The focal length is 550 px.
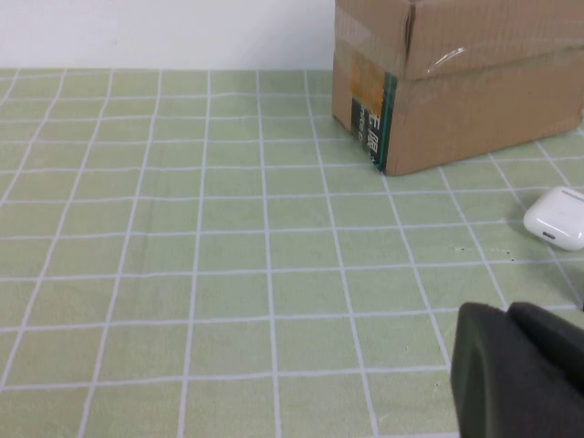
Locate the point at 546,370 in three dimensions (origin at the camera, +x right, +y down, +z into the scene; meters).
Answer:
(0.038, 0.021, 0.083)

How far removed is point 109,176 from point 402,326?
0.262 metres

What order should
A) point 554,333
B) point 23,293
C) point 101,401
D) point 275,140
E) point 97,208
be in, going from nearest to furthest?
1. point 554,333
2. point 101,401
3. point 23,293
4. point 97,208
5. point 275,140

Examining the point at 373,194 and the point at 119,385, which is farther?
the point at 373,194

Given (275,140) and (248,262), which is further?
(275,140)

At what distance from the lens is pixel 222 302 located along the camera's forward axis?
34.7 centimetres

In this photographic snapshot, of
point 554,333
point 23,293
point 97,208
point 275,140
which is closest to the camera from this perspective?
point 554,333

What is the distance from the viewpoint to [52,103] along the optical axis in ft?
1.760

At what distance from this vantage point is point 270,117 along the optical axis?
0.522 metres

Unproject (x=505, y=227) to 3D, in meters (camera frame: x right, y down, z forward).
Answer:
(0.157, -0.003, 0.404)

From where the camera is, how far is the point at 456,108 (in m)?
0.424

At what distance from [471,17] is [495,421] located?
14.28 inches

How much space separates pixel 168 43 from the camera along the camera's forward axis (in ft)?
1.874

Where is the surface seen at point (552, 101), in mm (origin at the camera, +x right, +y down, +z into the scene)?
(218, -108, 462)

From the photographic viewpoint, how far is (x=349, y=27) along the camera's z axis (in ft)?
1.428

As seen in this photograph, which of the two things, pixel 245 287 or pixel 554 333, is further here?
pixel 245 287

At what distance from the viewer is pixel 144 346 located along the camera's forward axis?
1.056 feet

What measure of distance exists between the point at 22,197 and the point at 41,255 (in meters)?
0.073

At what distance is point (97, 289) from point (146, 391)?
0.088 metres

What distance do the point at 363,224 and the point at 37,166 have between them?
270mm

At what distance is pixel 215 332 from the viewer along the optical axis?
12.96 inches

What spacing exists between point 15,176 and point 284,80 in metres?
0.274

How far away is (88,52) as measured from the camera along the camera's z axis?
1.895ft
